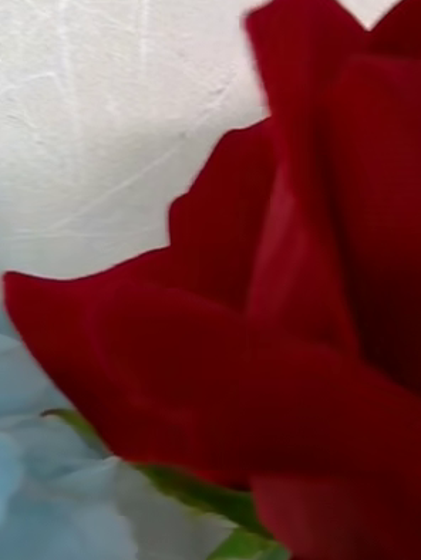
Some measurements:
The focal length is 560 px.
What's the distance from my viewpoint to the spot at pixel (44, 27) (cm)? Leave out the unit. 8.4
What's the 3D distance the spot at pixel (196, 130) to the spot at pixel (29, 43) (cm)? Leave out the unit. 2.8
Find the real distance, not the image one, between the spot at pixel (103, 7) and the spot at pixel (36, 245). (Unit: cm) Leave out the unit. 3.8
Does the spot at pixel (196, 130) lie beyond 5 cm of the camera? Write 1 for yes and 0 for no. 1
